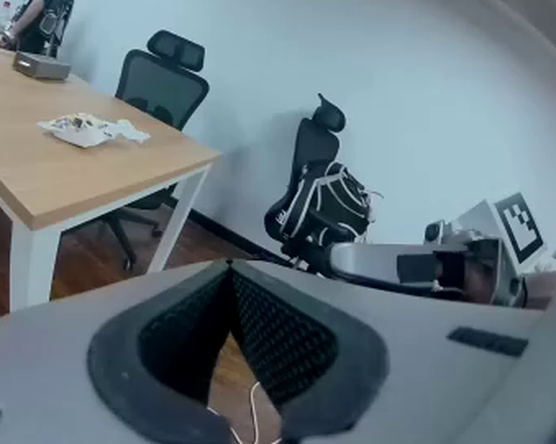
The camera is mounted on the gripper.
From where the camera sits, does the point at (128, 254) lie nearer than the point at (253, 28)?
Yes.
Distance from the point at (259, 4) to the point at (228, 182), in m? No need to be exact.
Around 1.4 m.
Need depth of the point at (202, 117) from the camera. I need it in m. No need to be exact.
It's 1.6 m away.
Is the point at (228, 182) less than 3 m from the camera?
Yes.
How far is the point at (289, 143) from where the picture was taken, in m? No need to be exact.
1.7 m.
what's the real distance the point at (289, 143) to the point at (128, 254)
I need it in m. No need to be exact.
About 1.3 m, straight-line.
